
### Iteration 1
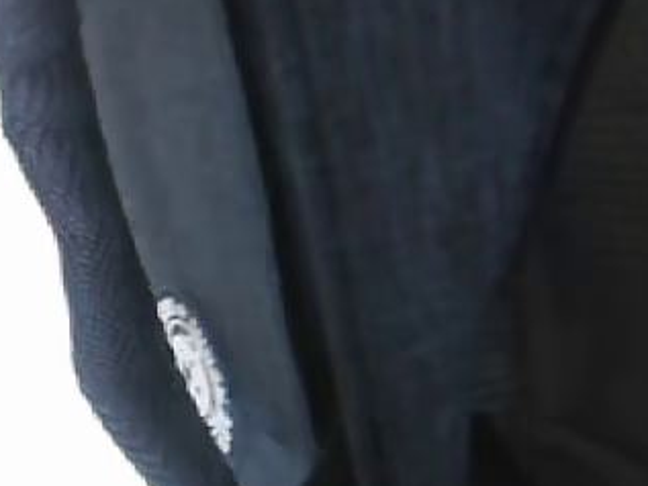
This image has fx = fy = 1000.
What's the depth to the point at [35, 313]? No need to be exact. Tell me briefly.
I'd say 28 centimetres.
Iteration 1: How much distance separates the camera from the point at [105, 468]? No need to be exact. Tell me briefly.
Somewhere near 28 centimetres.

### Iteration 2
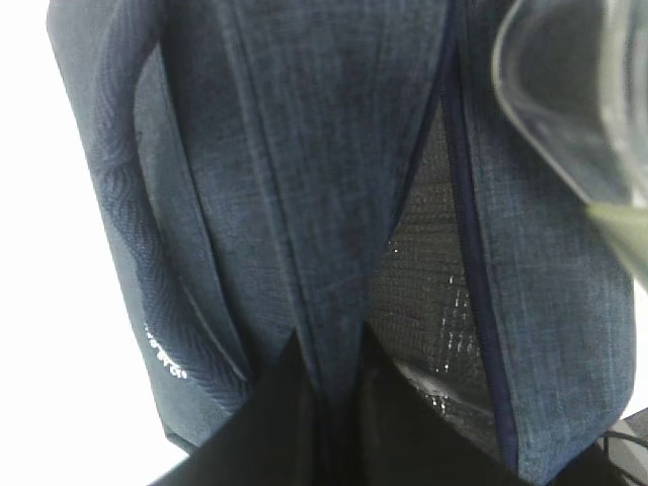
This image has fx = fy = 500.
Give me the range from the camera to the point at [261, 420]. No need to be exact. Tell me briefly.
Around 8 centimetres.

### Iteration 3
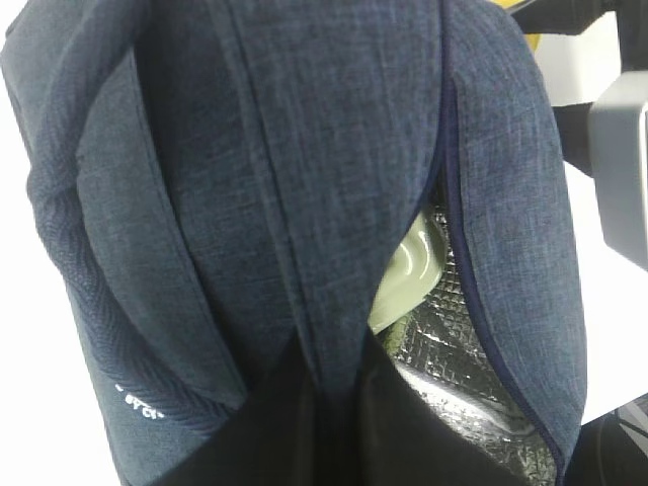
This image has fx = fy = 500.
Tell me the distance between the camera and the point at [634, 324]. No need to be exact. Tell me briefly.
That's 36 centimetres.
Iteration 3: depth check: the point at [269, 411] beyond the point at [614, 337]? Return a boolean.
false
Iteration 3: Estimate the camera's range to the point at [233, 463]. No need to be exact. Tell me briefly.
I'd say 7 centimetres.
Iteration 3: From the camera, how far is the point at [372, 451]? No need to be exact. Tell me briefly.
Close to 7 centimetres.
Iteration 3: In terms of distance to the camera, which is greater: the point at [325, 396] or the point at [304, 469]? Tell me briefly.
The point at [325, 396], it's more distant.
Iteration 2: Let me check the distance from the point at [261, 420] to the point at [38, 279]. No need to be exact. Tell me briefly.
It comes to 22 centimetres.
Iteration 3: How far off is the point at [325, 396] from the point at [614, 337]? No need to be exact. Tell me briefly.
34 centimetres or so.
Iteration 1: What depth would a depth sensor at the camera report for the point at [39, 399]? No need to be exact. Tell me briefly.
28 centimetres, roughly.
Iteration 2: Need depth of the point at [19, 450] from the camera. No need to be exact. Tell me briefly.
26 centimetres.
